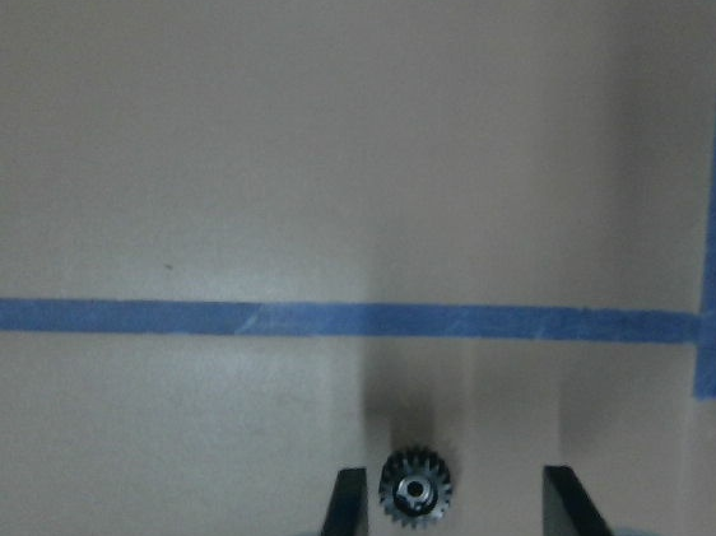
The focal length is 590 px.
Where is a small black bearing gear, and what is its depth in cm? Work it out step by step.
Position in the image: (414, 484)
Edge pixels: (415, 448), (415, 527)
Size in the image = 527 - 448 = 79 px
Actual size ≈ 2.3 cm
Depth = focal length * actual size / size in the image = 590 * 2.3 / 79 = 17.2 cm
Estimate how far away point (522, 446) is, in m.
0.18
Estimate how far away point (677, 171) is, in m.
0.17
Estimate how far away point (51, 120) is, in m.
0.17
